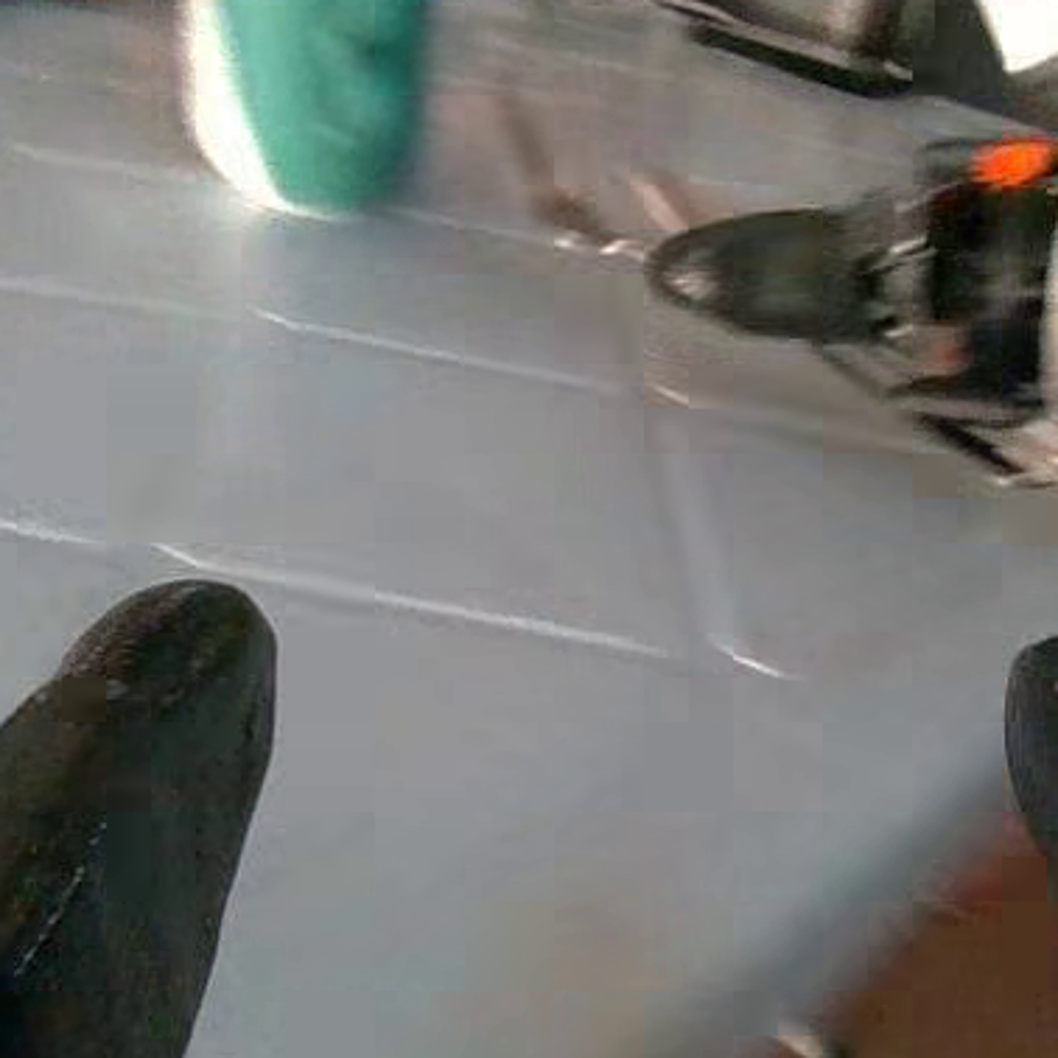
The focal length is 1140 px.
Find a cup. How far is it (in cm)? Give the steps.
Location: (312, 60)
Edges: (183, 67), (424, 67)
Span in the image = 424 - 183 = 241 px
Physical span ≈ 7.6 cm
Depth = focal length * physical span / span in the image = 1140 * 7.6 / 241 = 36.0 cm
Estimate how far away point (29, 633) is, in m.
0.188
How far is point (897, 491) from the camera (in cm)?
26.8
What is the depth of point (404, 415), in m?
0.266
